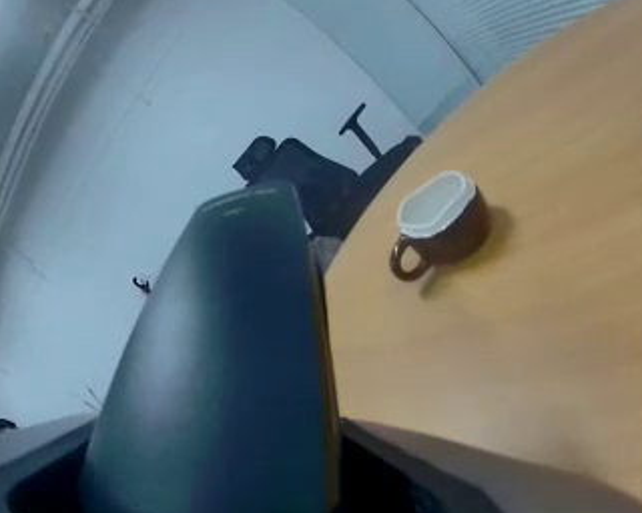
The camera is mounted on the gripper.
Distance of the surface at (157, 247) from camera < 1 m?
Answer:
no
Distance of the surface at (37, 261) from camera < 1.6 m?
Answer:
no
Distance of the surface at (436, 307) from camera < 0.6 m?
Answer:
yes
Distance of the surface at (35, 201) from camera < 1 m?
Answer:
no
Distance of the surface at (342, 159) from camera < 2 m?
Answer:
no
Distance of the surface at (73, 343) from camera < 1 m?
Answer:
no
